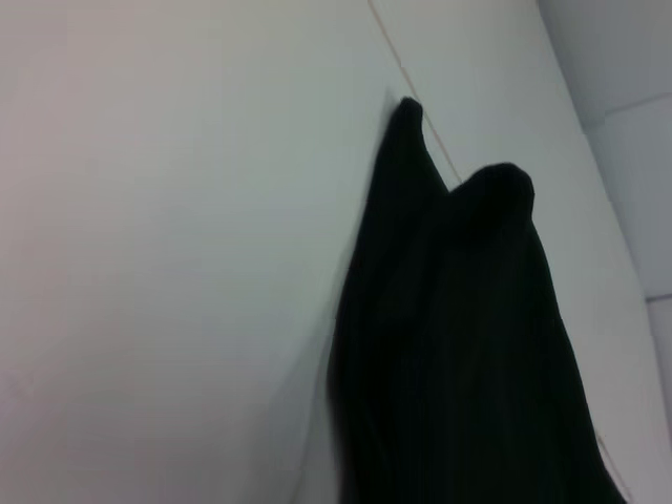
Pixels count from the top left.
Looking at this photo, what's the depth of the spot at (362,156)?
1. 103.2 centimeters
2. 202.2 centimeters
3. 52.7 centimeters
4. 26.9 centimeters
4
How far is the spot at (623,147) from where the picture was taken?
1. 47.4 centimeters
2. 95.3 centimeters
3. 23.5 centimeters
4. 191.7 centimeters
2
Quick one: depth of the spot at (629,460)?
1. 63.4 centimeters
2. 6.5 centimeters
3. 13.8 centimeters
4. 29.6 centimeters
1
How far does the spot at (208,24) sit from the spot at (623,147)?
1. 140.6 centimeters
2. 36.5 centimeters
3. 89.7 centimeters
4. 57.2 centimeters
3
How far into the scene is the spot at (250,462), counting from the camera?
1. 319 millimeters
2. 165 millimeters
2
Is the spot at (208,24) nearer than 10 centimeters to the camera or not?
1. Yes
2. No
2
